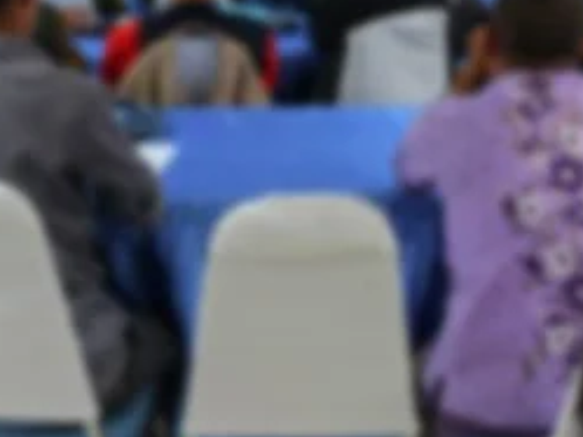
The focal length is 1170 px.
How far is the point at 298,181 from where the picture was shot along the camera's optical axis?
2.06 metres

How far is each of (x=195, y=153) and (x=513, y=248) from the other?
734 mm

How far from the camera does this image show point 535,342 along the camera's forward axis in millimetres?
1709

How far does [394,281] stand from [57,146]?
21.4 inches

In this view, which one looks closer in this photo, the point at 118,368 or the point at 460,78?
the point at 118,368

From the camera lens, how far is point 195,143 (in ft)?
7.41

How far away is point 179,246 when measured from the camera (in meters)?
2.01

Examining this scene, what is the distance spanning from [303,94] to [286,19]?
40cm

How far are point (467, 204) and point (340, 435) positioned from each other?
385mm

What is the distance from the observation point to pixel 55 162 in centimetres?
176

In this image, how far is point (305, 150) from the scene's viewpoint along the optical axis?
2238 millimetres

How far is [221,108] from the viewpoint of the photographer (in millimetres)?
2494

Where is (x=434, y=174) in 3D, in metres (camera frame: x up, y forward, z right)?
(0.07, 1.78, 0.22)

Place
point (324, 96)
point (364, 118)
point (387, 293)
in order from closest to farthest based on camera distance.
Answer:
point (387, 293)
point (364, 118)
point (324, 96)

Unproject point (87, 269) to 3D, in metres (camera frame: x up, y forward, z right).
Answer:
(-0.08, 1.86, -0.32)

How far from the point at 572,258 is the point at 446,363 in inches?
10.0

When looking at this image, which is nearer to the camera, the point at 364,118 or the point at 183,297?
the point at 183,297

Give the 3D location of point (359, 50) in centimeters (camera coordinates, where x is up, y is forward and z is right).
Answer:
(42, 289, 17)

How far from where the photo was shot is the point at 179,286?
2.06 metres

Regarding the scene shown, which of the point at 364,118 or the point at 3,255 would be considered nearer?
the point at 3,255

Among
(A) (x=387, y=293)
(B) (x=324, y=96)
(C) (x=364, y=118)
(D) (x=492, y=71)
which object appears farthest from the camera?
(B) (x=324, y=96)

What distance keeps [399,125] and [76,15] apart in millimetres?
1472

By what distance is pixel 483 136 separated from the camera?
1704 mm
